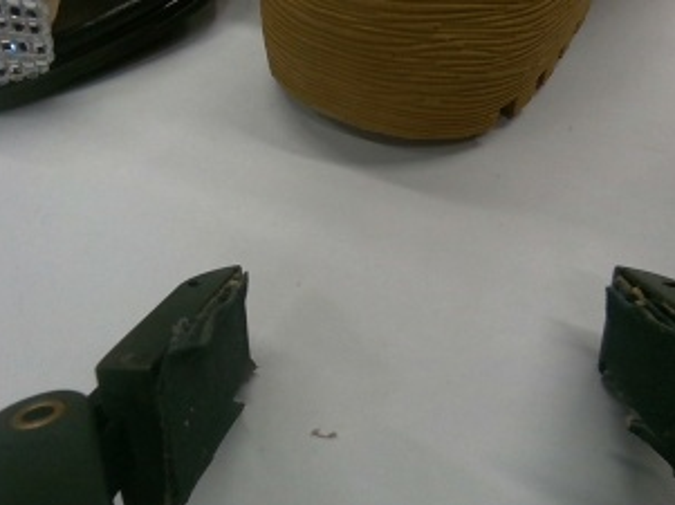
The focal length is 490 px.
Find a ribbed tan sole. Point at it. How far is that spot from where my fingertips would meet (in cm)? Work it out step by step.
Where the fingertips would meet: at (421, 297), depth ≈ 11.2 cm
Ribbed tan sole: at (411, 68), depth ≈ 11.8 cm
Forward = object depth - fingertip depth = 11.8 - 11.2 = 0.6 cm
Right of the fingertips ≈ -0.2 cm
Down from the fingertips ≈ -5.5 cm
Straight-line distance = sqrt(forward^2 + right^2 + down^2) = sqrt(0.6^2 + (-0.2)^2 + (-5.5)^2) = 5.5 cm
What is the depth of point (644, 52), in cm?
16.8
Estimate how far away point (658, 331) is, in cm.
7.2
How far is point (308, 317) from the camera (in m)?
0.111
